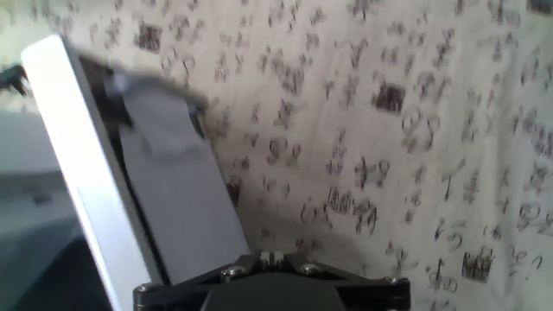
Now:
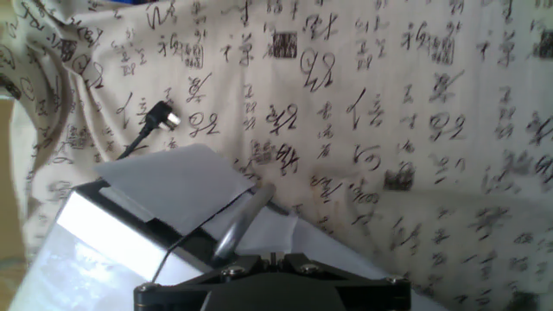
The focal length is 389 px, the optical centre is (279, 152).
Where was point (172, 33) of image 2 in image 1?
out of view
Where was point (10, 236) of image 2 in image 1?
out of view
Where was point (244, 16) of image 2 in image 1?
out of view
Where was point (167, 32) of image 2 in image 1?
out of view
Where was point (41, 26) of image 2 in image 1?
out of view
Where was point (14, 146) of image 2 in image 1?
out of view
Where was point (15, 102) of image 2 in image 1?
out of view
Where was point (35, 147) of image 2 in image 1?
out of view
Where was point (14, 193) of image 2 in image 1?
out of view
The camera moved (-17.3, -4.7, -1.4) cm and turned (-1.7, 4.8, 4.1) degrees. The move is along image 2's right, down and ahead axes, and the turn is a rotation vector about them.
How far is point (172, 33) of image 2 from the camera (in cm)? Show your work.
In image 1: out of view, so can't triangulate
Estimated depth ≈ 47.6 cm
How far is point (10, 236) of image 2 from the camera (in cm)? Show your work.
In image 1: out of view, so can't triangulate
Estimated depth ≈ 48.6 cm
